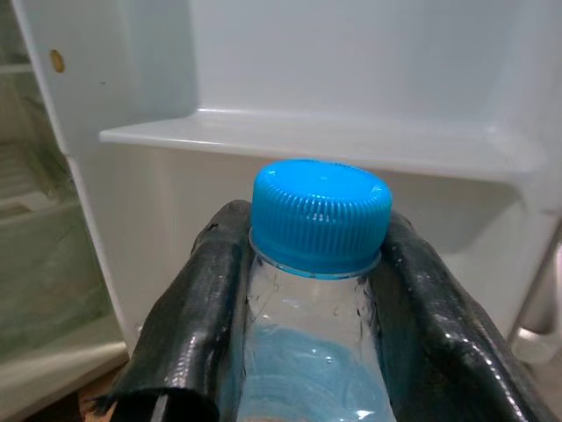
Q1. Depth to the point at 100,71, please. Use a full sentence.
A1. Relative to the camera, the point at 100,71 sits at a depth of 27.5 centimeters.

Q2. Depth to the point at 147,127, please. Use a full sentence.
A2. Relative to the camera, the point at 147,127 sits at a depth of 30.5 centimeters.

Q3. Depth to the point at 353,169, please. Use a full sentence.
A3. Relative to the camera, the point at 353,169 sits at a depth of 8.1 centimeters.

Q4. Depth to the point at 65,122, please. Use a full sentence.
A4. Relative to the camera, the point at 65,122 sits at a depth of 26.3 centimeters.

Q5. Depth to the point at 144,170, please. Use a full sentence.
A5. Relative to the camera, the point at 144,170 sits at a depth of 32.8 centimeters.

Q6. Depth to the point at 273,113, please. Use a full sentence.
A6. Relative to the camera, the point at 273,113 sits at a depth of 30.0 centimeters.

